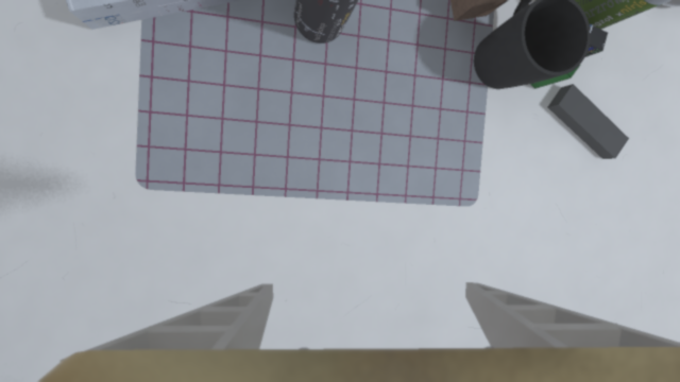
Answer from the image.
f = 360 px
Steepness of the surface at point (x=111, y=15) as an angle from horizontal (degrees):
90 deg
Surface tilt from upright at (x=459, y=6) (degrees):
0 deg
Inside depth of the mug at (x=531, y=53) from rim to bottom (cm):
8.3cm
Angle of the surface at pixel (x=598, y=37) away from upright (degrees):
90 deg
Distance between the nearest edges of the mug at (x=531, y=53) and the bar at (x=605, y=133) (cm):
5.1cm
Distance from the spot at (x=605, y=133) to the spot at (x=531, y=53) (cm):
13.7cm
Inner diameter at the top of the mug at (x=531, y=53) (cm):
6.8cm
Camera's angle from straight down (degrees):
12 deg
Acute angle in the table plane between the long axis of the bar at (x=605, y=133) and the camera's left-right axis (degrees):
37 deg
